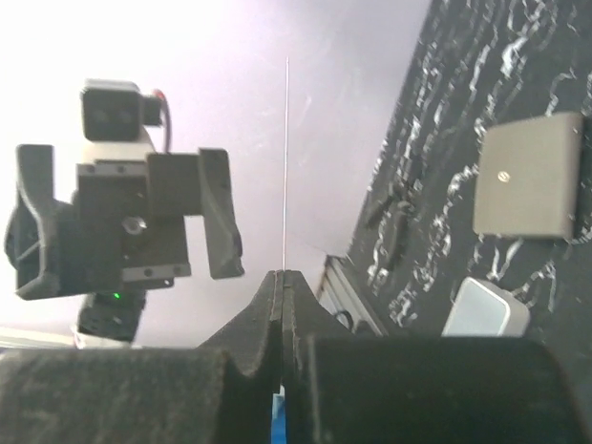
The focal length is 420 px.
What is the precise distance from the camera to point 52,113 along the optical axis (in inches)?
26.92

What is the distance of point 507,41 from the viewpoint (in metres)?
0.47

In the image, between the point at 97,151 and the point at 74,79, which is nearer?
the point at 97,151

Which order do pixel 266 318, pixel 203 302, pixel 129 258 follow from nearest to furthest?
pixel 266 318, pixel 129 258, pixel 203 302

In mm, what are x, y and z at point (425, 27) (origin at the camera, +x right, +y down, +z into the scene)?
(208, -313, 669)

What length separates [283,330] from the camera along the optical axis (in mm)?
89

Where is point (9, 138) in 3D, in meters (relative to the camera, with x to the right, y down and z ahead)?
(-0.483, -0.140, 0.685)

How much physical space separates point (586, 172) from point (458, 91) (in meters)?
0.24

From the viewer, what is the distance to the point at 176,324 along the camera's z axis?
0.86 meters

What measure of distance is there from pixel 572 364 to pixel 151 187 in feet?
1.12

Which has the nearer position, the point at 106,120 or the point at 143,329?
the point at 106,120

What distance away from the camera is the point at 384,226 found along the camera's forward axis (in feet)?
2.18

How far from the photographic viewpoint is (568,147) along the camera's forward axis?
339mm

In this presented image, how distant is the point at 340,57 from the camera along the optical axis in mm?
732

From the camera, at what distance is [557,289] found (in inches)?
13.36

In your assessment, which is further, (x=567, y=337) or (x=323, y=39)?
(x=323, y=39)

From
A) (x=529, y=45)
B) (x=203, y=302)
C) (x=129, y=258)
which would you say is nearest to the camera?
(x=129, y=258)

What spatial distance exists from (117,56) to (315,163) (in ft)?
1.26

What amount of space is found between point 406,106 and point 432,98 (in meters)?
0.08

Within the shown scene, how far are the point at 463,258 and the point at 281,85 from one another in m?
0.45

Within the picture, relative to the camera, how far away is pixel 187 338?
2.867ft

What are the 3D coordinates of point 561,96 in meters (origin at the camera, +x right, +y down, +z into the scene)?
(0.242, -0.114, 0.378)

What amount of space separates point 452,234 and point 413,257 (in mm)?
83
